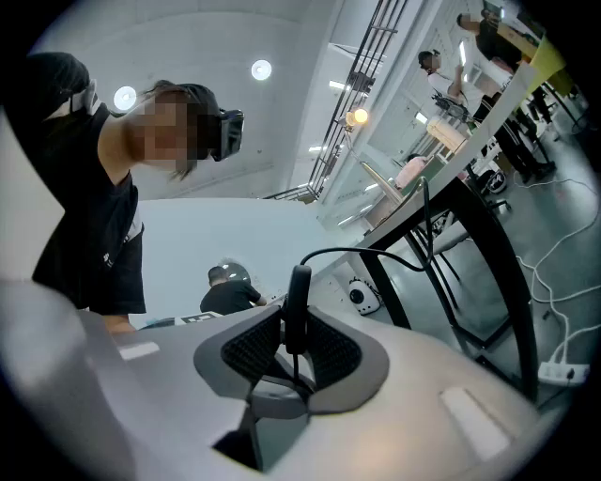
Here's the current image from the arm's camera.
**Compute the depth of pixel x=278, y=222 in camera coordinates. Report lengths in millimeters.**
Pixel x=278, y=222 sits about 2374 millimeters away.

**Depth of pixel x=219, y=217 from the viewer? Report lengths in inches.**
Around 84.6 inches.

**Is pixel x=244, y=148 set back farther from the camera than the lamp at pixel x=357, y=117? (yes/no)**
yes

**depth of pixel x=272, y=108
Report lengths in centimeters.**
About 369.0 centimeters from the camera.

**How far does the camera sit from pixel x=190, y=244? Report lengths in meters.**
I'd estimate 1.816 meters.

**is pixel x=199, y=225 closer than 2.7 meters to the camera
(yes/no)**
yes

